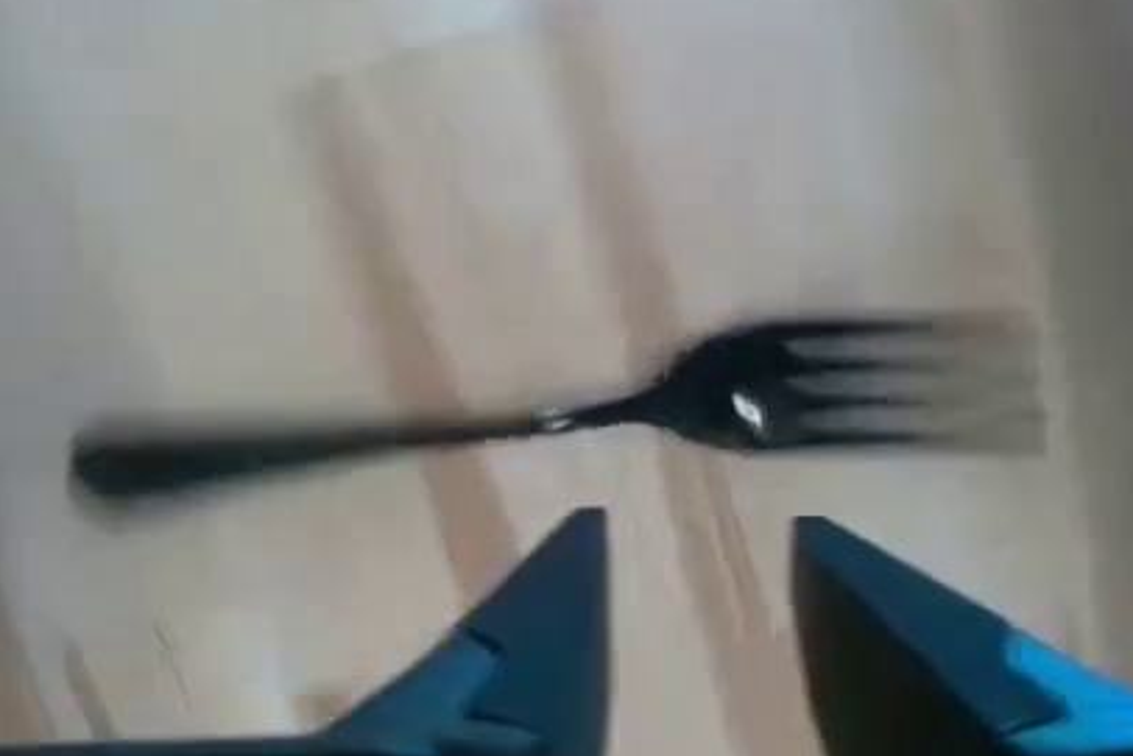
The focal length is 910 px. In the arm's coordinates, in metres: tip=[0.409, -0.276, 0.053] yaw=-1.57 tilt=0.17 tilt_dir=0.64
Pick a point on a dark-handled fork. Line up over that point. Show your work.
Dark-handled fork: at (567, 422)
Where the gripper would land: (727, 433)
Gap right in the image ≈ -0.029 m
Gap up in the image ≈ 0.001 m
Image right, in the arm's axes = (cos(yaw), sin(yaw)) = (cos(-1.57), sin(-1.57)) = (0.001, -1.000)
Image up, in the arm's axes = (-sin(yaw), cos(yaw)) = (1.000, 0.001)
Move = gap right · image right + gap up · image up = -0.029 · (0.001, -1.000) + 0.001 · (1.000, 0.001) = (0.001, 0.029) m
Target = tip + move = (0.409, -0.276) + (0.001, 0.029) = (0.410, -0.247) m
Distance to move = √(0.001² + 0.029²) = 0.029 m
Lined up to begin with (within 0.02 m)? 0.029 ≥ 0.02, so no
